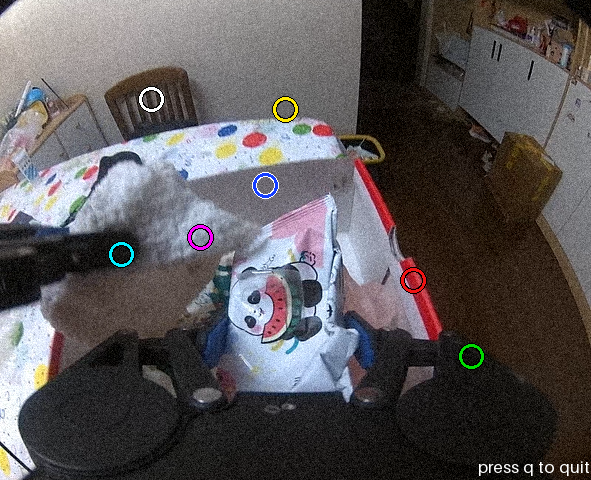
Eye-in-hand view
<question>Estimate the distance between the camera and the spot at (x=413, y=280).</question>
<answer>16.4 cm</answer>
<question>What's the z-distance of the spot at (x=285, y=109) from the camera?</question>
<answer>113.6 cm</answer>
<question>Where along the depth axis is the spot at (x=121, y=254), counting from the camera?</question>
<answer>11.6 cm</answer>
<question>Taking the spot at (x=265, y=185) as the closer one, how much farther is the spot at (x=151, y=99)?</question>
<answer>73.7 cm</answer>
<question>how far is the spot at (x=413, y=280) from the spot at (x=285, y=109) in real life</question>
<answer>118.4 cm</answer>
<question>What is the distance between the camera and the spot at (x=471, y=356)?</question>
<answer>7.1 cm</answer>
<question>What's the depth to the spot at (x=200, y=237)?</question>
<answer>14.3 cm</answer>
